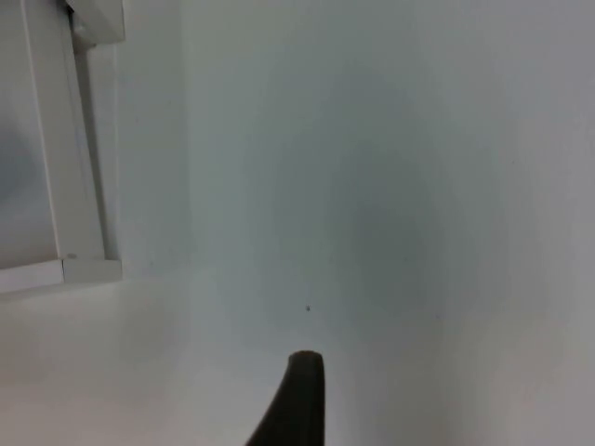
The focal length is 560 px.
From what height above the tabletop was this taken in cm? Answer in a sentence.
It's 33.1 centimetres up.
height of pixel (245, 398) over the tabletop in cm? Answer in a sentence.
It's 0.0 centimetres up.
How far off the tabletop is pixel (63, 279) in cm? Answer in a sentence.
It's 7.2 centimetres up.
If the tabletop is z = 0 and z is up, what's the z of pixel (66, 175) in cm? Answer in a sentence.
Its height is 4.5 centimetres.
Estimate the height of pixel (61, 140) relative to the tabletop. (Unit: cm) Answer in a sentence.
It's 4.6 centimetres up.
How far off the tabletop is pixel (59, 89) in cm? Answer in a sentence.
Its height is 4.3 centimetres.
